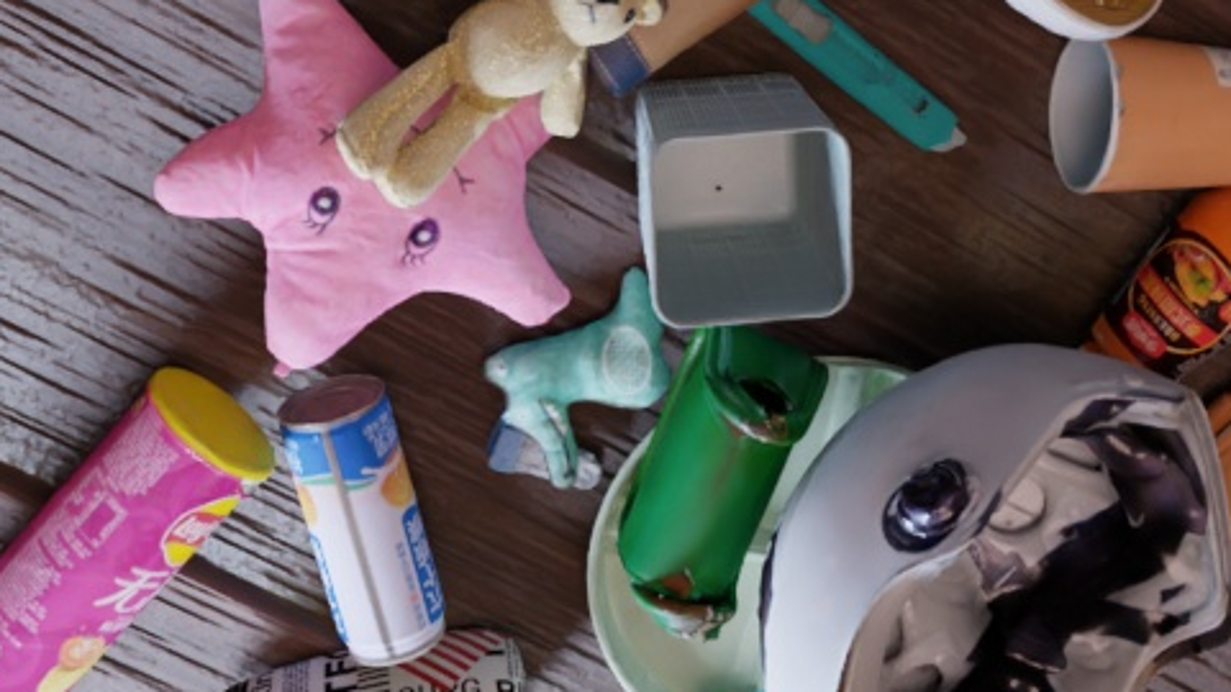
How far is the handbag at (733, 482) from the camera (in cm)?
109.2
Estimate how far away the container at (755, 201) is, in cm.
107.8
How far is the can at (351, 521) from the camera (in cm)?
113.6
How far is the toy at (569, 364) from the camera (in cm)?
114.0
